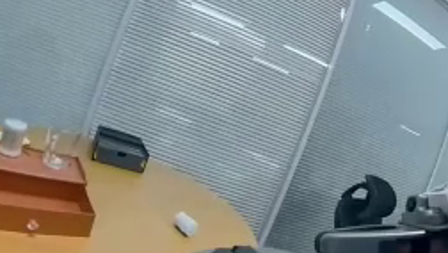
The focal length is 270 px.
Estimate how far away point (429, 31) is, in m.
1.538
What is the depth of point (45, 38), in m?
1.214
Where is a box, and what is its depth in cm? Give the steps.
Position in the image: (121, 150)
Edge pixels: (93, 141), (148, 157)
Apparent span = sqrt((148 - 93)^2 + (157 - 141)^2) = 57 px
Actual span: about 21.3 cm
Distance = focal length * actual span / apparent span = 270 * 21.3 / 57 = 100.9 cm
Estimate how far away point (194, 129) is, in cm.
134.9
